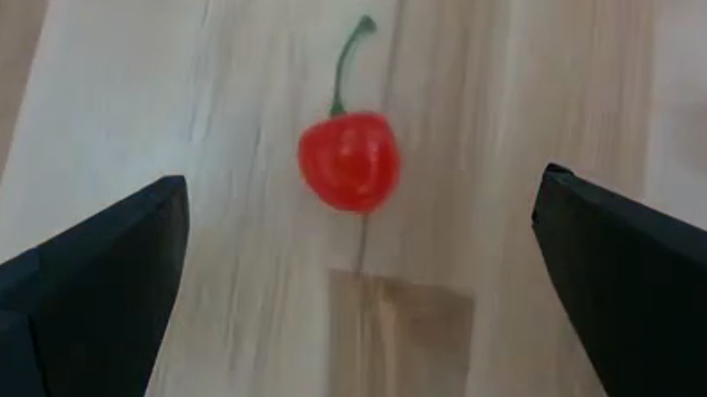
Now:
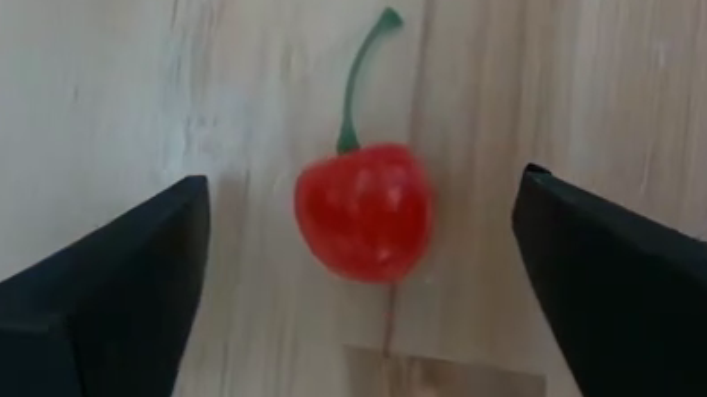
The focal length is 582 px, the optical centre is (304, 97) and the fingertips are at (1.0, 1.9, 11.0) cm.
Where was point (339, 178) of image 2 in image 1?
[331, 134]
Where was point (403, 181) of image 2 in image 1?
[378, 137]
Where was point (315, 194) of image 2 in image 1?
[313, 145]
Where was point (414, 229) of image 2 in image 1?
[385, 173]
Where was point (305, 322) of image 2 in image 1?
[297, 249]
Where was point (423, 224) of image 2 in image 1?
[392, 169]
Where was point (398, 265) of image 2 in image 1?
[372, 200]
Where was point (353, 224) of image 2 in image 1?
[340, 168]
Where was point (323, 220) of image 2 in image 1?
[318, 165]
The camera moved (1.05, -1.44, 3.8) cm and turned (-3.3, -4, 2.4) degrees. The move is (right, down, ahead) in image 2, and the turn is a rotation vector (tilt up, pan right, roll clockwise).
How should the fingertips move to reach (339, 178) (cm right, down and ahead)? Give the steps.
Match in image 1: (331, 134)
Lens distortion: small
With the camera's turn undone = (331, 134) rotated by (3.3, 4, -2.4) degrees = (373, 99)
Shift in y = 99 - 178 = -79 px
Pixels from centre = 99 - 97 = 2 px
Depth = (focal length · move down - pixels from centre · move ahead) / shift = (582 · (-1.44) - 2 · 3.8) / (-79) = (-838.08 - 7.6) / (-79) = -845.68 / (-79) = 10.7 cm
Right of the camera = (x - centre x) · depth / focal length = (339 - 304) · 10.7 / 582 = 0.6 cm
Down from the camera = (y - centre y) · depth / focal length = (178 - 97) · 10.7 / 582 = 1.5 cm
From the fingertips = (right, down, depth) - fingertips = (0.6, 1.5, 10.7) - (1.0, 1.9, 11.0) = (-0.4, -0.4, -0.3) cm
Is that point where the fingertips would close? yes
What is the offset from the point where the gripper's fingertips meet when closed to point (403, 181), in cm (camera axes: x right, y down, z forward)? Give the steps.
Match in image 1: (378, 137)
Lens distortion: small
With the camera's turn undone = (378, 137) rotated by (3.3, 4, -2.4) degrees = (420, 100)
Shift in y = 100 - 181 = -81 px
Pixels from centre = 100 - 97 = 3 px
Depth = (focal length · move down - pixels from centre · move ahead) / shift = (582 · (-1.44) - 3 · 3.8) / (-81) = (-838.08 - 11.4) / (-81) = -849.48 / (-81) = 10.5 cm
Right of the camera = (x - centre x) · depth / focal length = (403 - 304) · 10.5 / 582 = 1.8 cm
Down from the camera = (y - centre y) · depth / focal length = (181 - 97) · 10.5 / 582 = 1.5 cm
From the fingertips = (right, down, depth) - fingertips = (1.8, 1.5, 10.5) - (1.0, 1.9, 11.0) = (0.8, -0.4, -0.5) cm
Is that point where the fingertips would close? yes
